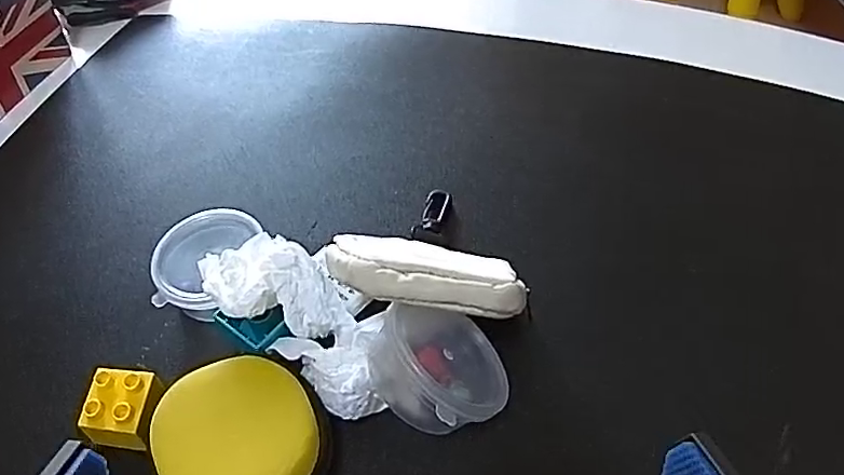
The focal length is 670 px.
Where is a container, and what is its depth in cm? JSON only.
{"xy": [438, 371], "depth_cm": 25.2}
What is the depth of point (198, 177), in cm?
40.2
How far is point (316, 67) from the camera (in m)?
0.468
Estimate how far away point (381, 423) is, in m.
0.278
